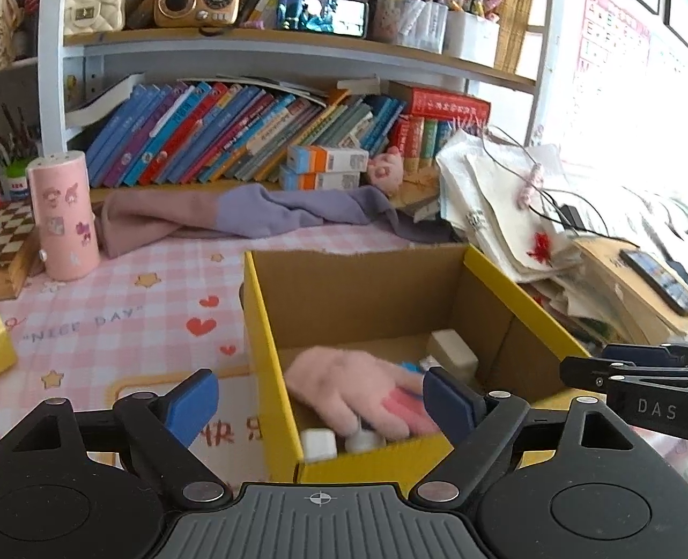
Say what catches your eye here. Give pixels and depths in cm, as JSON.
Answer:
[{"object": "purple-pink cloth", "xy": [246, 213], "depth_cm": 60.5}, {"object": "yellow-edged cardboard box", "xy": [266, 331], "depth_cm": 25.2}, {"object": "pink fluffy glove", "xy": [348, 384], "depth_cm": 32.4}, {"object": "white block", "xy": [452, 353], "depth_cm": 37.6}, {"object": "pink cylinder", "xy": [63, 215], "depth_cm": 40.7}]

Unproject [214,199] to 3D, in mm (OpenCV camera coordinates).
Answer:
(-199, -124, 590)

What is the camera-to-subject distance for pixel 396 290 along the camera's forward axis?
1.351 ft

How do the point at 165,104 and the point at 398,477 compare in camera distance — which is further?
the point at 165,104

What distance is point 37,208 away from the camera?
39.0 centimetres

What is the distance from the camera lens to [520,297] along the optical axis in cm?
34.2

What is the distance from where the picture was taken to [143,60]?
0.67 m

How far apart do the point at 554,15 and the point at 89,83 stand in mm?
1010

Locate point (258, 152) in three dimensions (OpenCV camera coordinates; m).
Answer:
(-0.158, -0.238, 0.715)

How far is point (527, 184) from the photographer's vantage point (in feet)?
2.14

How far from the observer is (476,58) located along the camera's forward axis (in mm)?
655

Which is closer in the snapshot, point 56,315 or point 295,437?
point 295,437

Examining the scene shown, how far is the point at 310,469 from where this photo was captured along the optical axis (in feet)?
0.58

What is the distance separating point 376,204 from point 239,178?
0.26 m

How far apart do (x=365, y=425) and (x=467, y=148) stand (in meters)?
0.53

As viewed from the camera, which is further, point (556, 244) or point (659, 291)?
point (556, 244)

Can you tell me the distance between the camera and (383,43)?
1.982 ft

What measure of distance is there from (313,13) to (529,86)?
48.6 centimetres
